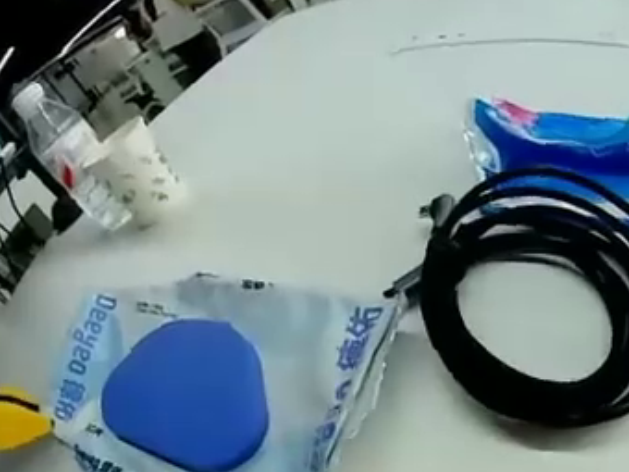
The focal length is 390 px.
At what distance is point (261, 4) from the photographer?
2.532 meters

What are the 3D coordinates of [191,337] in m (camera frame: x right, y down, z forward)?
(-0.062, 0.050, 0.183)

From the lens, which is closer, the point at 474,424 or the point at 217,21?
the point at 474,424

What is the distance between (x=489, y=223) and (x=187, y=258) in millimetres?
198

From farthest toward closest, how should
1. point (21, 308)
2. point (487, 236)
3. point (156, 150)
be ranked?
point (21, 308) → point (156, 150) → point (487, 236)

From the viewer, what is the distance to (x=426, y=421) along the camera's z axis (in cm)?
12.7

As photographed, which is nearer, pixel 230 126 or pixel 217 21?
pixel 230 126

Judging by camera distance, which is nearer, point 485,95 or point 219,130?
point 485,95

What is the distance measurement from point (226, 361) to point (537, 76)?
0.323m

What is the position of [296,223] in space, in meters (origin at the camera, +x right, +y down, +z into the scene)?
(-0.011, -0.008, 0.243)

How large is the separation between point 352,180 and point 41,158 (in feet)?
0.957

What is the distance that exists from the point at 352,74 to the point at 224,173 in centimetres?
18.2

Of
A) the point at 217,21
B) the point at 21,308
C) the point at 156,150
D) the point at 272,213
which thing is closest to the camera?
the point at 272,213

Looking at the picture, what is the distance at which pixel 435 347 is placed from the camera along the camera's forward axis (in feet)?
0.435

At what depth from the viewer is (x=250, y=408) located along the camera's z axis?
5.78 inches

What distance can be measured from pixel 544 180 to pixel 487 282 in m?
0.069

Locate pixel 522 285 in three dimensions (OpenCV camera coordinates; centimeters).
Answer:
(9.0, 1.8, 15.1)

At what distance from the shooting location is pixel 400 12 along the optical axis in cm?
57.8

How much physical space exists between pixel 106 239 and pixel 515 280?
36.8cm

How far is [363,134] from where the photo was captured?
295 mm

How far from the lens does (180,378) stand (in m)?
0.168

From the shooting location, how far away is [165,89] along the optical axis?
3.689m

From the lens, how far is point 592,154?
0.547ft
